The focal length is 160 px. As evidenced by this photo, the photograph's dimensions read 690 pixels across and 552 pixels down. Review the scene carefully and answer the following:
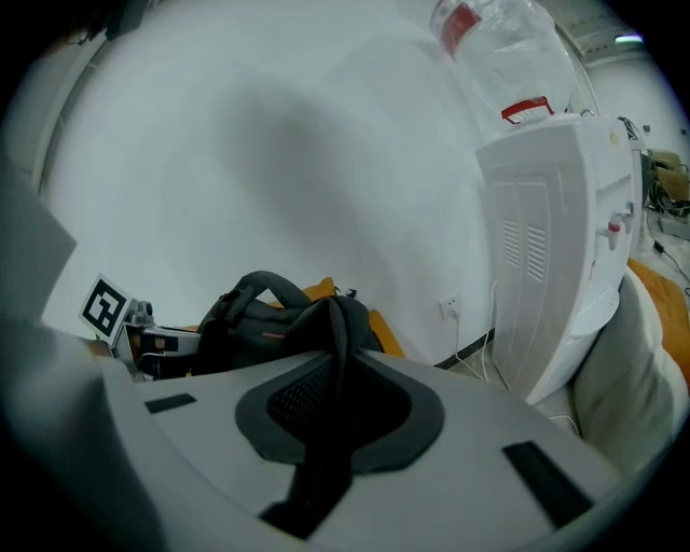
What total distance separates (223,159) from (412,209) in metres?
0.484

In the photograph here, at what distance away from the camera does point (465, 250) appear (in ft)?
1.386

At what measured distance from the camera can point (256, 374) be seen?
67mm

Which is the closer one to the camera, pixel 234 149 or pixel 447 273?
pixel 234 149

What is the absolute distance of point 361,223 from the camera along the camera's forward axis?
381 mm

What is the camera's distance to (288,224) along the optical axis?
36.5cm

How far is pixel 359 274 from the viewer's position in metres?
0.417

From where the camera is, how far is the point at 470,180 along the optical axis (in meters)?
0.355

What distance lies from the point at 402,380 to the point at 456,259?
1.564ft

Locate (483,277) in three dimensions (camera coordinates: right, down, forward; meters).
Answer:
(0.465, 0.017, 0.455)

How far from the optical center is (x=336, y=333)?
0.101 metres

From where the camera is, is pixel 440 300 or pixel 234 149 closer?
pixel 234 149

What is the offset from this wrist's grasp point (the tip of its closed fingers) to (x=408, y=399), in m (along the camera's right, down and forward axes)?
(0.034, 0.003, -0.048)

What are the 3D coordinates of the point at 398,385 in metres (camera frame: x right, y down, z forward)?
(0.025, 0.054, 0.066)

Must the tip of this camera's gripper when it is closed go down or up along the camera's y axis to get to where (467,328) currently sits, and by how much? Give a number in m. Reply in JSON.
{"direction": "down", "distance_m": 0.158}

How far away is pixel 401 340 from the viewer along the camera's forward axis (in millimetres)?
494

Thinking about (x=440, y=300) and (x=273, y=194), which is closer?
(x=273, y=194)

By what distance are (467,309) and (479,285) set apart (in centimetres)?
9.6

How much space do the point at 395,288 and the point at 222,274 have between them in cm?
47.1

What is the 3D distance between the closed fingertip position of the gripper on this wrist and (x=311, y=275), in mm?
316

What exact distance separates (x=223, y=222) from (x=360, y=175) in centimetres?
35.2

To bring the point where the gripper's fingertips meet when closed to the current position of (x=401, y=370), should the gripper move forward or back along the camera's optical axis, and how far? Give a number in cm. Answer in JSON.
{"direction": "back", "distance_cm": 2.8}

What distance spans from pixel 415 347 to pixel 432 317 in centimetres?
12.7

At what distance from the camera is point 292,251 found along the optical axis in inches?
15.19

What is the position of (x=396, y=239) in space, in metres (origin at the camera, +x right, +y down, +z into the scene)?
(0.128, -0.083, 0.399)
